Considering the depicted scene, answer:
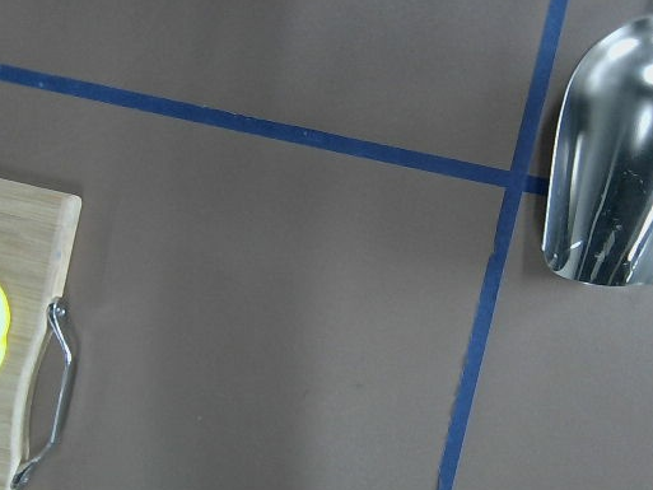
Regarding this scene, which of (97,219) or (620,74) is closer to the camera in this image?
(620,74)

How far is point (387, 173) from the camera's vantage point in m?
0.345

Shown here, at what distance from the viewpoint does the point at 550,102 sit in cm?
33.9

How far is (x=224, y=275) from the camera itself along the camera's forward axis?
35.3 cm

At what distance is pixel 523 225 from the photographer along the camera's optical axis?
344mm

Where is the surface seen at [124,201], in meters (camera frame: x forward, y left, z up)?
(0.353, 0.121, 0.026)

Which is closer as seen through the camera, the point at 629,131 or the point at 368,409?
the point at 629,131

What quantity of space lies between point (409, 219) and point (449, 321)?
2.55 inches

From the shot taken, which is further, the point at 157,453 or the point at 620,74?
the point at 157,453

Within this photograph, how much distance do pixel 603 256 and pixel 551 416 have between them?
0.327ft

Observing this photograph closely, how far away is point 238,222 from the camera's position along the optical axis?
0.351 metres

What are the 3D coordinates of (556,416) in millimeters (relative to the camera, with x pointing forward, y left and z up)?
(350, -136, -101)

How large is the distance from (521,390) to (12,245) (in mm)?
309

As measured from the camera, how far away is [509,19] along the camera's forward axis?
1.104 feet

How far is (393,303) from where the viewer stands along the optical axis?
1.148 ft

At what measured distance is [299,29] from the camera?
34.2cm

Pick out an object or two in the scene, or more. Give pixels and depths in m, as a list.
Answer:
- metal scoop (633,155): 0.314 m

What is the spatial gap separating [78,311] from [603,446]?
324mm
